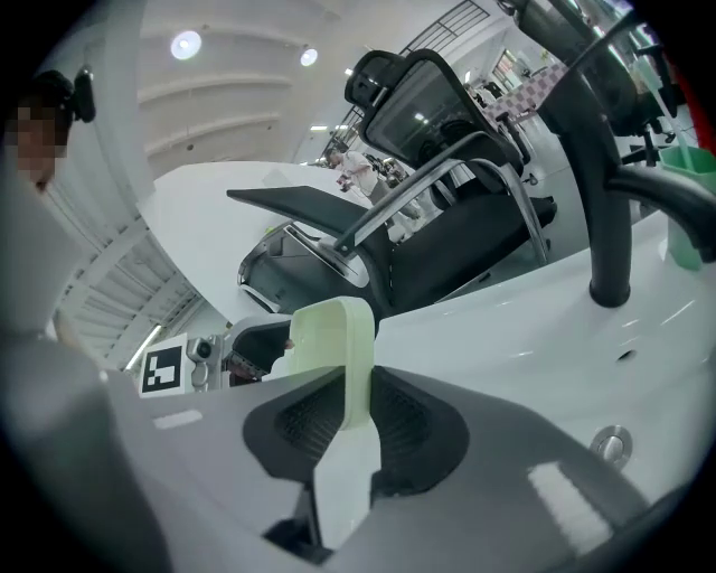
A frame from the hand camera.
the depth at point column 405, row 156? Reply in plain English.
Answer: Maybe 67.5 cm.
Compared with point column 273, row 340, is point column 481, row 347 farther from the camera? (Y/N)
Answer: N
I want to know how far point column 481, row 347 is from point column 273, row 340. Reply in plain English.
Answer: Approximately 24.4 cm.
Checking: how far is point column 506, row 356 from my camera right now? Reply in plain English.
Answer: Roughly 12.8 cm from the viewpoint.
i need the depth for point column 297, row 140
Reply in plain English.
Answer: About 494.0 cm.
What distance is there between point column 338, row 221 and point column 297, row 140? Reply in plain English.
Answer: ~727.1 cm
Work out how far point column 389, row 322 is from the camera's viewpoint. Reply in plain English.
Answer: Estimated at 32.3 cm.
How far is point column 338, row 221 from where the picture was taken? Reply in plain English.
Answer: Around 35.4 cm.
